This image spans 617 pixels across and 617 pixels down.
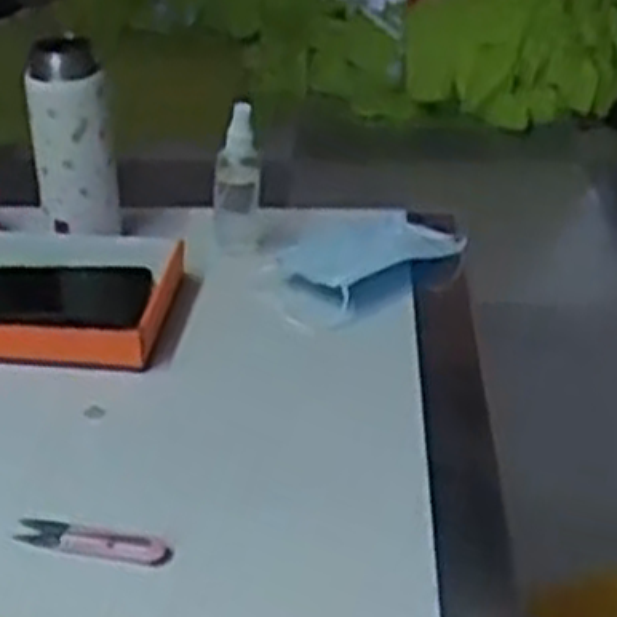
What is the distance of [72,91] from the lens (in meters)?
1.002

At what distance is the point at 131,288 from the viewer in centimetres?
102.1

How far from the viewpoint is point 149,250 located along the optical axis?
1.026 metres

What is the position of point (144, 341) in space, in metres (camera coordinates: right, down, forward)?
(-0.126, 0.025, 0.929)

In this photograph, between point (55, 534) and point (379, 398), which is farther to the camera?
point (379, 398)

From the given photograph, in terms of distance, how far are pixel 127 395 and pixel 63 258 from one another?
0.191 metres

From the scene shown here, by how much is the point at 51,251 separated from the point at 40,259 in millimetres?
12

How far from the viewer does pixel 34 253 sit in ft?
3.438

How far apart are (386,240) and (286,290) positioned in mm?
125

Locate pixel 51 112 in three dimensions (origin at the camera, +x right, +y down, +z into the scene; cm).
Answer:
(-21.6, -16.5, 101.8)

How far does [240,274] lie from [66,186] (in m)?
0.169

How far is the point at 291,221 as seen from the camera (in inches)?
43.79

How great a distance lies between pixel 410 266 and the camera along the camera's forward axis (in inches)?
41.36

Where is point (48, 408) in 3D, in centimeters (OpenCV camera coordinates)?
(-19.3, 7.4, 89.2)

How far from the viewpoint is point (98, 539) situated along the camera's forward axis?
747 millimetres

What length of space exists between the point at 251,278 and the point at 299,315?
81 millimetres

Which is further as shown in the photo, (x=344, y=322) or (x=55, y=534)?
(x=344, y=322)

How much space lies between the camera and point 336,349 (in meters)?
0.950

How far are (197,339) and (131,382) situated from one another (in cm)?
6.9

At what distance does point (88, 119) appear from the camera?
101.1cm
